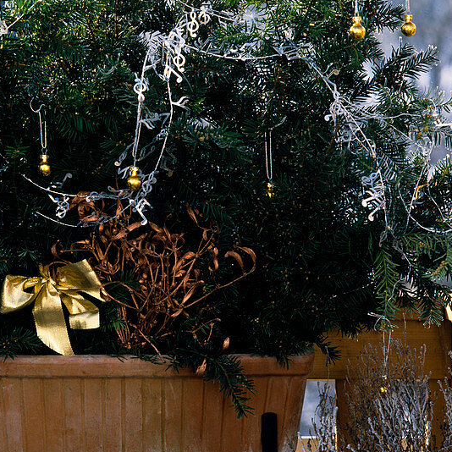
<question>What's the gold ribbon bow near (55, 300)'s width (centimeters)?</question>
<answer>13.9cm wide.</answer>
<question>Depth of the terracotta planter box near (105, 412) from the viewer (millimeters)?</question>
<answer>Depth: 1790mm.</answer>
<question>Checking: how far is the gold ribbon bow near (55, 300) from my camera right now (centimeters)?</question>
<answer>That's 172.8cm.</answer>
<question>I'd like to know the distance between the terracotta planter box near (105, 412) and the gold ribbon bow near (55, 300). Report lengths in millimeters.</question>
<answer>About 197mm.</answer>
